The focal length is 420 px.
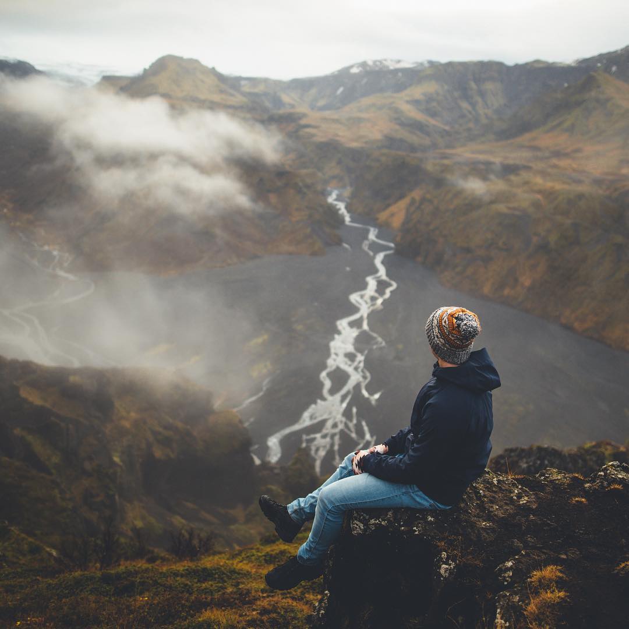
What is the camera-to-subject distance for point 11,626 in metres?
7.00

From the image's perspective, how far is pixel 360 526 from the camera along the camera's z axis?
5660mm

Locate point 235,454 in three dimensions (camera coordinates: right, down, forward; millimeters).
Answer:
(-8881, 15648, 46906)

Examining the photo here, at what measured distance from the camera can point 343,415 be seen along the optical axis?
64.7m

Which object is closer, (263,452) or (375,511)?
(375,511)

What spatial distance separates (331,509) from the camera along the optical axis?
217 inches

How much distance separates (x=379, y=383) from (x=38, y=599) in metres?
68.3

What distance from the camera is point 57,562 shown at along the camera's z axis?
39.1 feet

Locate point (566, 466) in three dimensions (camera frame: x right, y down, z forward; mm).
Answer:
(12683, 7639, 21141)

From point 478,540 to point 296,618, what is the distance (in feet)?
12.0

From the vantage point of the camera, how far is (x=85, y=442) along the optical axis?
111ft

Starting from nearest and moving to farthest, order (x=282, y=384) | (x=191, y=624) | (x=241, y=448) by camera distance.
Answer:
1. (x=191, y=624)
2. (x=241, y=448)
3. (x=282, y=384)

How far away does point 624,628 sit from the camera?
12.9 ft

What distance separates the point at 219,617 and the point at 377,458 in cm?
424

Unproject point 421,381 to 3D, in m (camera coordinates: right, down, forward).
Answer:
(19.07, 12.01, 74.94)

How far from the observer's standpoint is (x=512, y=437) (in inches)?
2315

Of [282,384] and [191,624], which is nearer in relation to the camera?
[191,624]

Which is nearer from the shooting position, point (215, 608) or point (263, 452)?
point (215, 608)

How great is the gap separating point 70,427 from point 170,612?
32.0m

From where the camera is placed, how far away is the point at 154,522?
31.1 meters

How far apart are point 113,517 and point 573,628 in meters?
30.1

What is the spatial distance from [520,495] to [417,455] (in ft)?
8.45

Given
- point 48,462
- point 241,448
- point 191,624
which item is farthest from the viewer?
point 241,448
